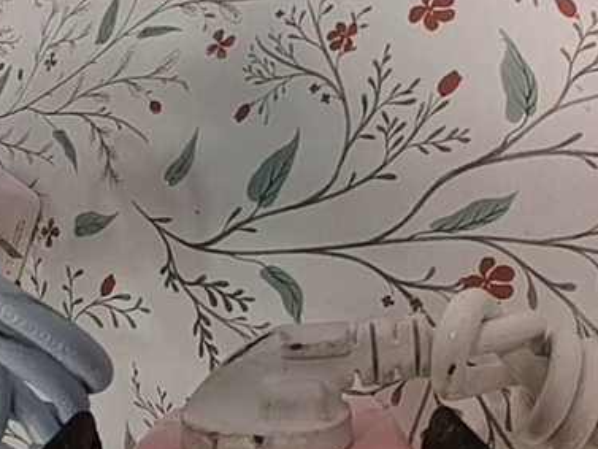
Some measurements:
[request] What's the camera's distance to the surface at 34,354?
[reply] That's 9.5 cm.
[request] What's the camera's distance to the surface at 145,134?
[reply] That's 23.7 cm.
[request] What's the camera's distance to the surface at 95,21?
[reply] That's 26.8 cm.
